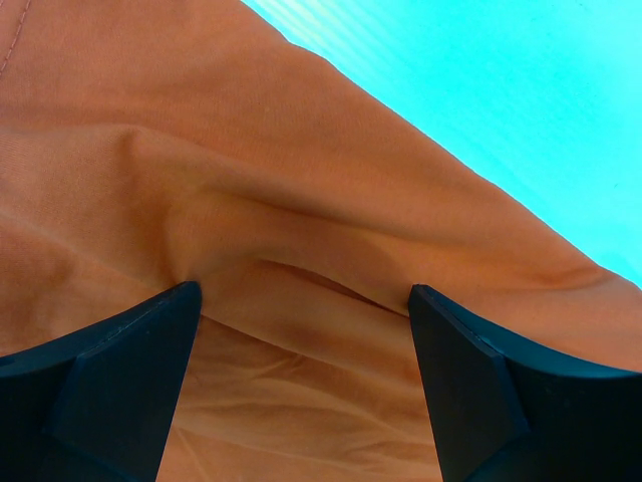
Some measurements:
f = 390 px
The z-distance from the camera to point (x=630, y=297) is 0.167 m.
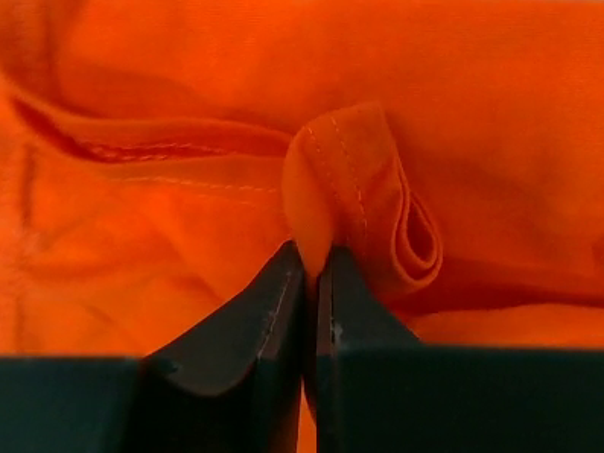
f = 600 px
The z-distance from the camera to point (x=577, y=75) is 0.148 m.
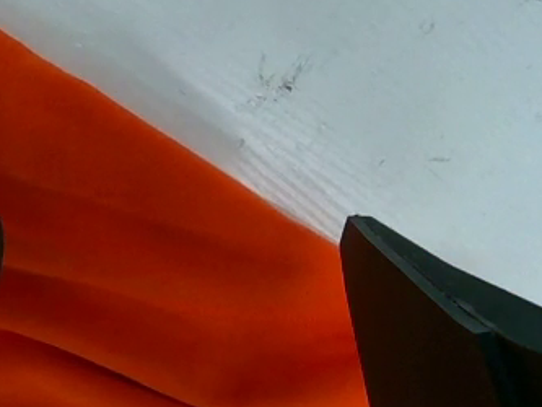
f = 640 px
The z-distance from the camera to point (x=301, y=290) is 0.196 m.
